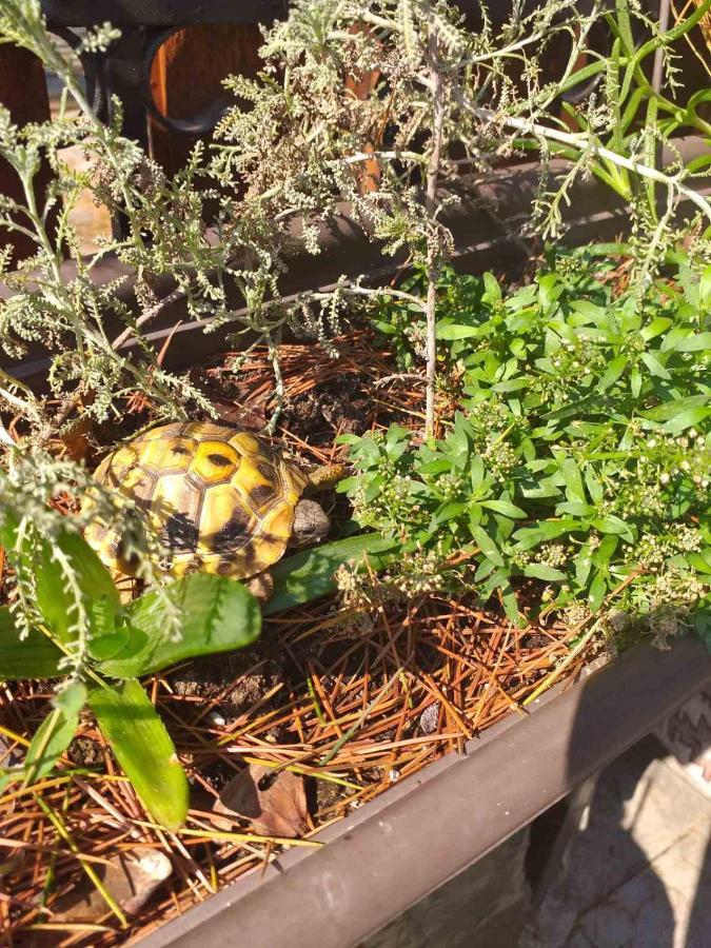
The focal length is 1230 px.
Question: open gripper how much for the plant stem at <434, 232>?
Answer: 0.5 cm

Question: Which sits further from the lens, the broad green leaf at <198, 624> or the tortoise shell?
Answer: the tortoise shell

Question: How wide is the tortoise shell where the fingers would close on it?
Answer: 7.8 cm

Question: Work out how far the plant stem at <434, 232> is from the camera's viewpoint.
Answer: 63.8 cm

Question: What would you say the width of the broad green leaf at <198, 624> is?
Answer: 3.3 cm

